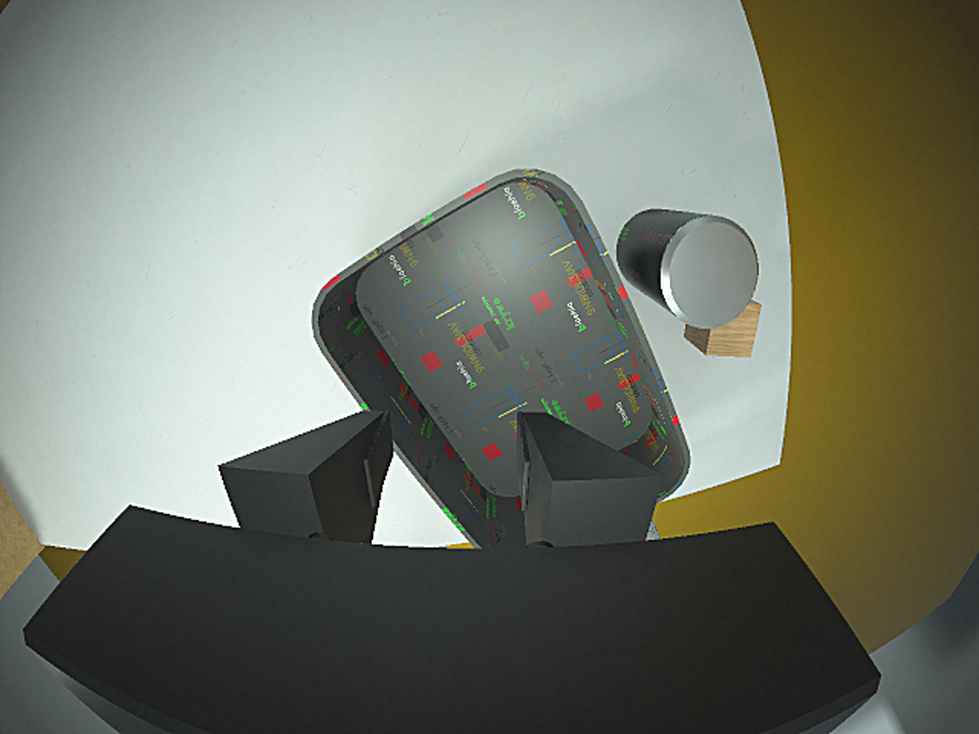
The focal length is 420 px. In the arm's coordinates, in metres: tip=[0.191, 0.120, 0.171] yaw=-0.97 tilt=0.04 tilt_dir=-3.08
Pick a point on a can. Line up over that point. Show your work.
Can: at (690, 265)
Going straight down, the gripper lands at: (480, 275)
Gap right in the picture ≈ 0.131 m
Gap up in the picture ≈ 0.030 m
Picture right, in the arm's axes = (cos(yaw), sin(yaw)) = (cos(-0.97), sin(-0.97)) = (0.565, -0.825)
Picture up, in the arm's axes = (-sin(yaw), cos(yaw)) = (0.825, 0.565)
Move = gap right × picture right + gap up × picture up = 0.131 × (0.565, -0.825) + 0.030 × (0.825, 0.565) = (0.099, -0.091) m
Goal = tip + move = (0.191, 0.120) + (0.099, -0.091) = (0.290, 0.029) m
Length of the move = √(0.099² + (-0.091)²) = 0.134 m
Lined up before moving (within 0.02 m)? 0.134 ≥ 0.02, so no
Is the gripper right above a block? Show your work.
Block: at (728, 335)
Going straight down, the gripper lands at: (480, 275)
Gap right in the picture ≈ 0.208 m
Gap up in the picture ≈ -0.033 m
Picture right, in the arm's axes = (cos(yaw), sin(yaw)) = (cos(-0.97), sin(-0.97)) = (0.565, -0.825)
Picture up, in the arm's axes = (-sin(yaw), cos(yaw)) = (0.825, 0.565)
Move = gap right × picture right + gap up × picture up = 0.208 × (0.565, -0.825) + (-0.033) × (0.825, 0.565) = (0.090, -0.190) m
Goal = tip + move = (0.191, 0.120) + (0.090, -0.190) = (0.281, -0.070) m
Length of the move = √(0.090² + (-0.190)²) = 0.210 m
Lined up (within 0.02 m)? 0.210 ≥ 0.02, so no
